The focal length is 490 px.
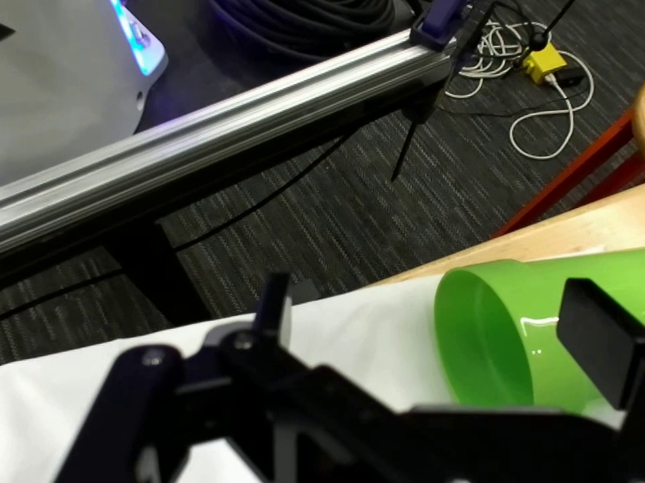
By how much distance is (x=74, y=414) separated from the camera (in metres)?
0.268

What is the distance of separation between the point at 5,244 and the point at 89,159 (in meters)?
0.068

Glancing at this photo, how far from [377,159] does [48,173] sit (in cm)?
134.6

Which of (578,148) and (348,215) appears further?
(578,148)

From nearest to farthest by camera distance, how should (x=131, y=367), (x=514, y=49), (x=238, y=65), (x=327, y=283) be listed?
(x=131, y=367), (x=238, y=65), (x=327, y=283), (x=514, y=49)

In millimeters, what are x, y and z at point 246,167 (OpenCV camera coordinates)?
(-54, -53, 352)

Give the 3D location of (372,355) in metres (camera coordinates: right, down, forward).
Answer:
(0.029, 0.067, 0.285)

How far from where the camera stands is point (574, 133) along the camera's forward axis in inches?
65.56

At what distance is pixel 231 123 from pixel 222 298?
1.111 metres

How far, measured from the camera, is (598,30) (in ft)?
6.119

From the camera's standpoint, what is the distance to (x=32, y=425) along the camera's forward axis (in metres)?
0.264

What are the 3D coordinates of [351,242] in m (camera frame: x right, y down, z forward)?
(0.086, 0.003, 1.467)

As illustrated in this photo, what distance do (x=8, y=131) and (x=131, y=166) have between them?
67mm

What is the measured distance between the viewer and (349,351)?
0.284 meters

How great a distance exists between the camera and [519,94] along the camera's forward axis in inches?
67.42

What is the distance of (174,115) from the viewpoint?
1.146ft

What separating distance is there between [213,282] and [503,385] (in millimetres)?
1188

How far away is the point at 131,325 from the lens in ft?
4.376

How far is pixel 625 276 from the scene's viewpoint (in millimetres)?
235

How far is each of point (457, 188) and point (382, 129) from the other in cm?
31.4

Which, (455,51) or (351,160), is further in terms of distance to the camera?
(351,160)

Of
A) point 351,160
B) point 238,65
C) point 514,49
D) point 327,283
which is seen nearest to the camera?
point 238,65

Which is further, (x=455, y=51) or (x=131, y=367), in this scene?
(x=455, y=51)
